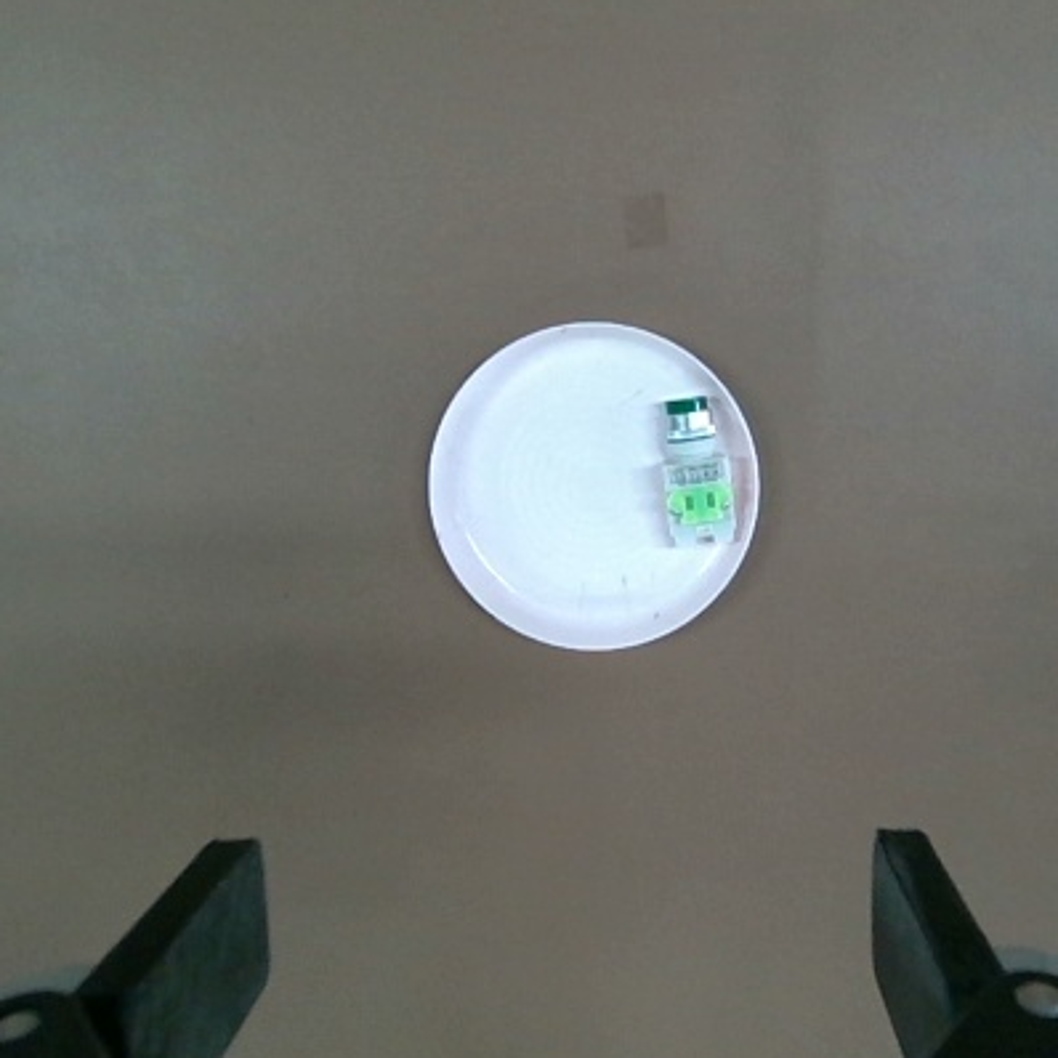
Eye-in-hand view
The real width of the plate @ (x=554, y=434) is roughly 18.4 cm.
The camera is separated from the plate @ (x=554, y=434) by 58.7 cm.
